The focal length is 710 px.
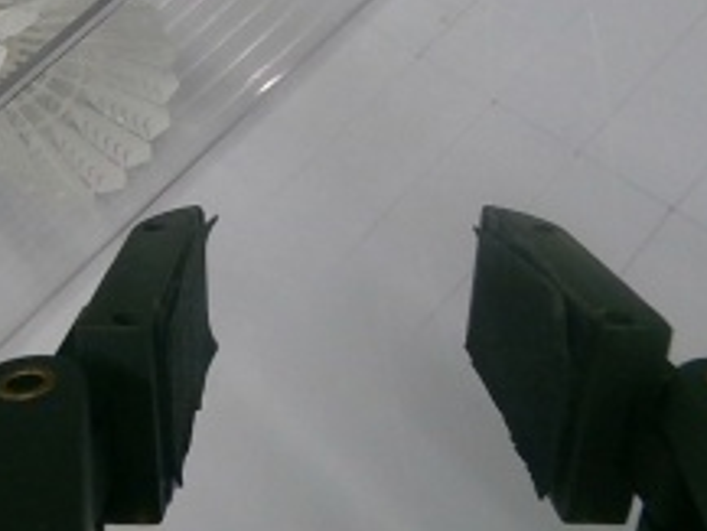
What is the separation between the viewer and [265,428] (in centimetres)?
18.8

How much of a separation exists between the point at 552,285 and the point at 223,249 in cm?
13.9

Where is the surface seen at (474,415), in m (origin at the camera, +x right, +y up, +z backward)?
(0.030, -0.038, -0.186)

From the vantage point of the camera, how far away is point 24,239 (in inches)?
8.49

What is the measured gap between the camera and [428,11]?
0.242 m

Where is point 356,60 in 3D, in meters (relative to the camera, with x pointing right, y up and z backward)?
(0.001, 0.069, -0.235)

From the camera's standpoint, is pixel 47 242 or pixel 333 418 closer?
pixel 333 418

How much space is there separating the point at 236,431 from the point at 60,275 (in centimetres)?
7.5

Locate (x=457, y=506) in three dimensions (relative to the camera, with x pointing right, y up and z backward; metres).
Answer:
(0.025, -0.059, -0.177)

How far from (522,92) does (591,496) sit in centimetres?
16.5

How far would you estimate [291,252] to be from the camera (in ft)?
0.683

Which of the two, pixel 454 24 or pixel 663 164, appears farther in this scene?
pixel 454 24

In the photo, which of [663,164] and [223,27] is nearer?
[663,164]

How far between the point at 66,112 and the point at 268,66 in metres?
0.070

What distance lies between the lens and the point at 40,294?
8.16 inches

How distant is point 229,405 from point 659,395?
5.24 inches

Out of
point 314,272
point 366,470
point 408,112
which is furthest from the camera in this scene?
point 408,112

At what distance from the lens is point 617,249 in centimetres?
20.2

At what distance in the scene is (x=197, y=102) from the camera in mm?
232

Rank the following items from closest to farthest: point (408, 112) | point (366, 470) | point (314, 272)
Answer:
point (366, 470)
point (314, 272)
point (408, 112)

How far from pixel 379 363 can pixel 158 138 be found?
0.104 m

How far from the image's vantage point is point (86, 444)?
63mm

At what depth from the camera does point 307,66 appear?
9.28 inches
